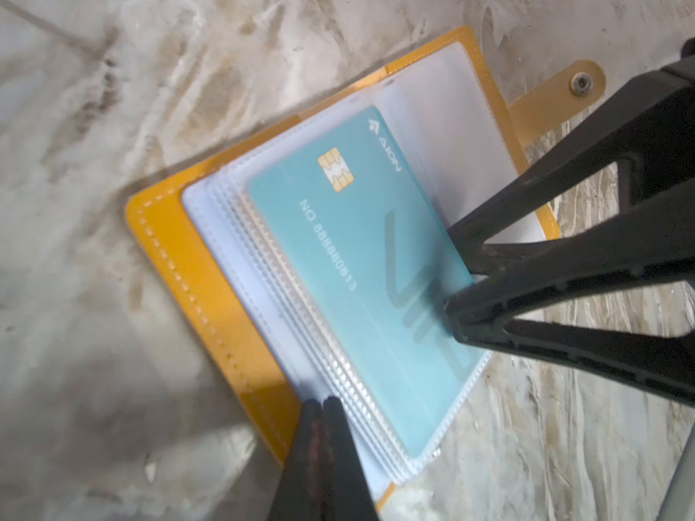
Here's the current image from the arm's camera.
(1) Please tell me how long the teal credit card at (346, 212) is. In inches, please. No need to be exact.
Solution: 3 in
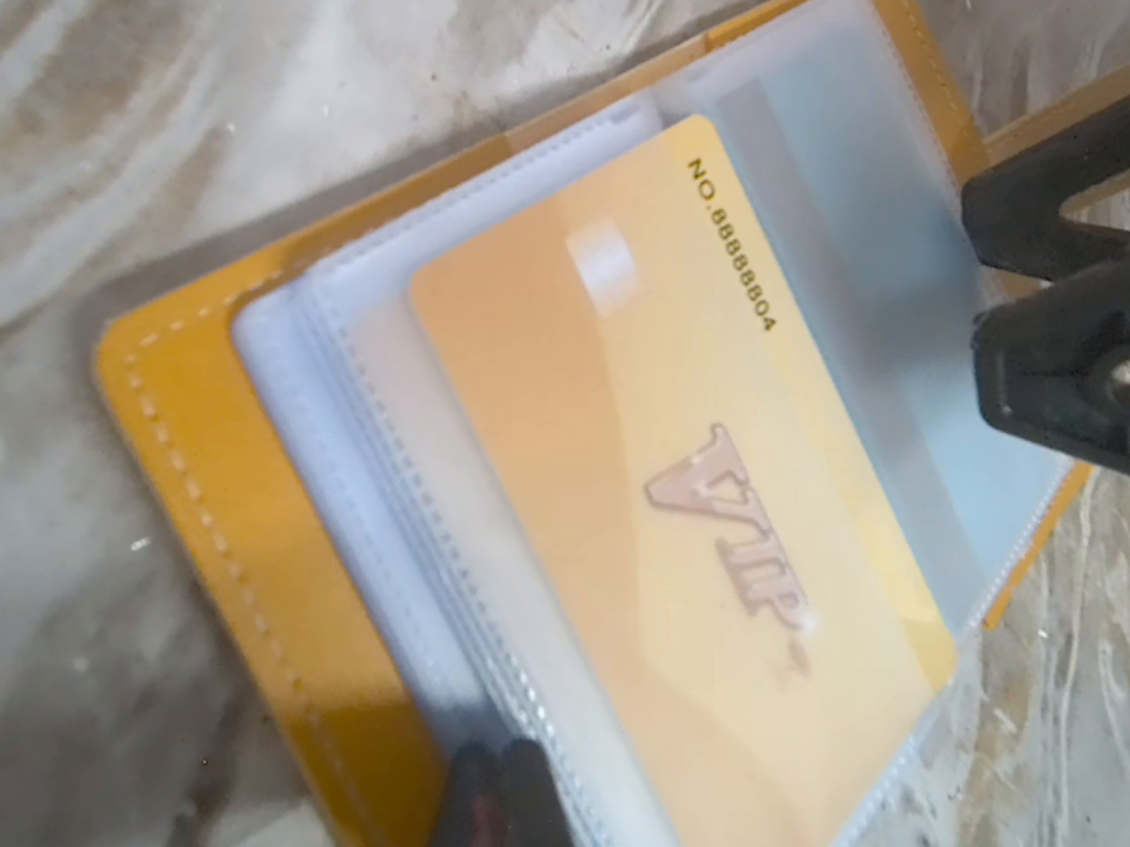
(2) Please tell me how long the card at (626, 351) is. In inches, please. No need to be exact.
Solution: 3 in
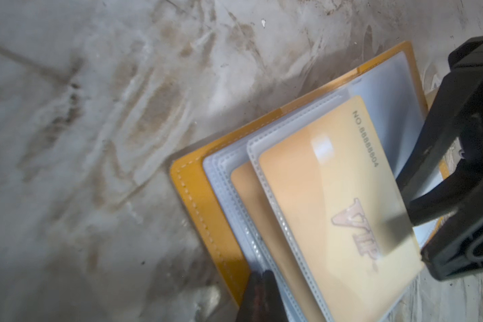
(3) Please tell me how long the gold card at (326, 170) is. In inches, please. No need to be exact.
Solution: 3 in
